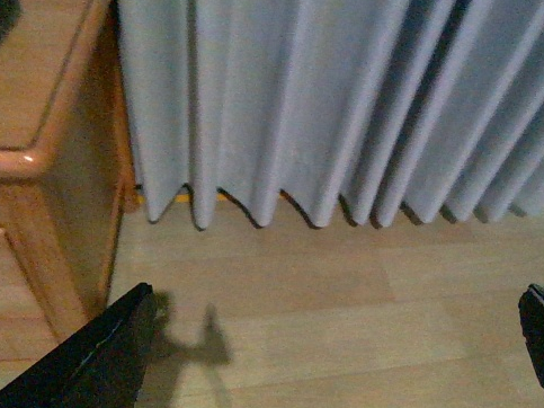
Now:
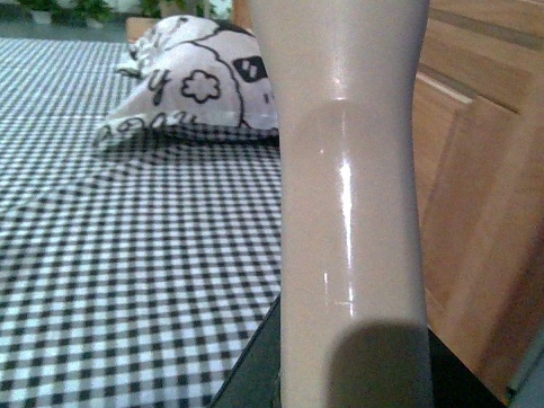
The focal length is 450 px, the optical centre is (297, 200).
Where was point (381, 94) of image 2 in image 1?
moved
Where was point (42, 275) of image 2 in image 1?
out of view
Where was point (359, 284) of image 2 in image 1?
moved
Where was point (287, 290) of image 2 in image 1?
moved
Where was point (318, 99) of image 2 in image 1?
moved
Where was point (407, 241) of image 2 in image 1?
moved
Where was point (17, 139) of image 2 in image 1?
out of view
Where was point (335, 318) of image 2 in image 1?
moved
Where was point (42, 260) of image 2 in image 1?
out of view
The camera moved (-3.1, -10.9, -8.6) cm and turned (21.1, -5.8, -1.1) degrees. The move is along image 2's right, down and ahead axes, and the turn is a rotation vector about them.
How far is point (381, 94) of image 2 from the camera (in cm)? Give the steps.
Match in image 1: it moved, so can't triangulate
Depth by eye ≈ 8.2 cm
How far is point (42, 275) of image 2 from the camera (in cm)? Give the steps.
Match in image 1: out of view, so can't triangulate
Depth by eye ≈ 52.9 cm
